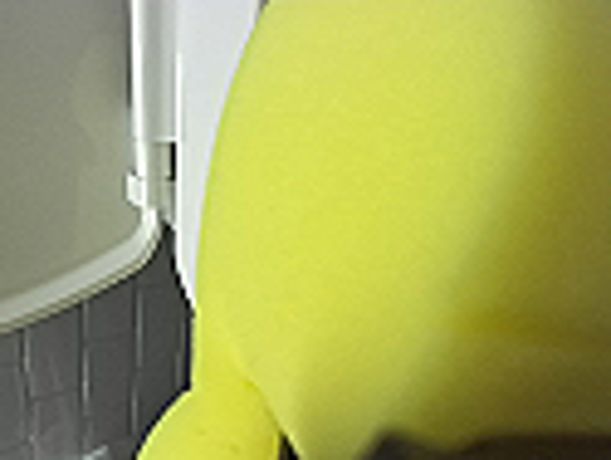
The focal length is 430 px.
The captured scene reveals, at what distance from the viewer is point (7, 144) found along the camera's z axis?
0.211 meters

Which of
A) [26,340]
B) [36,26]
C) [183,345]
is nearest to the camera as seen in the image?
[36,26]

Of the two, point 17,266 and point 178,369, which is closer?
point 17,266

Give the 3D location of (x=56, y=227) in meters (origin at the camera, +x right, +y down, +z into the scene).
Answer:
(-0.144, -0.001, 0.233)

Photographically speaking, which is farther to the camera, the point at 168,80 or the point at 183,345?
the point at 183,345

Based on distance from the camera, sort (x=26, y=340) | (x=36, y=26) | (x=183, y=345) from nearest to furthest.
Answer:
1. (x=36, y=26)
2. (x=26, y=340)
3. (x=183, y=345)

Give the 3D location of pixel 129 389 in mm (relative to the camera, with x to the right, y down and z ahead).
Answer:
(-294, 267, 683)

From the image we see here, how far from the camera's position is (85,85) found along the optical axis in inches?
8.68

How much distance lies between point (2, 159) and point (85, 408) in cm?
57.2

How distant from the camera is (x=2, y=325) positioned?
8.88 inches

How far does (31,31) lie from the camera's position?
203 mm

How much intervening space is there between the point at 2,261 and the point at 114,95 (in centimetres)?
11.4

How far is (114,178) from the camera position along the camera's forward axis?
240 millimetres

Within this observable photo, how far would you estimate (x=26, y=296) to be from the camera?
0.233 metres

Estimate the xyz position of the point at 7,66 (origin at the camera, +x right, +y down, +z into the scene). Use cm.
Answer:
(-15.2, -8.4, 20.2)

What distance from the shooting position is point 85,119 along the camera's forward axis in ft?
0.739

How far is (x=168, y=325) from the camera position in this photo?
683mm

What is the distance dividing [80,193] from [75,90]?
57 millimetres

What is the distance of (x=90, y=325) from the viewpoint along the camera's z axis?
1.941 feet

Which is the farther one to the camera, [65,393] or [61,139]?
[65,393]

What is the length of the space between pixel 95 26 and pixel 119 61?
2.0 cm

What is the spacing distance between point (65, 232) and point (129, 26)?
121 millimetres

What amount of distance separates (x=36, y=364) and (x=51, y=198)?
0.459m
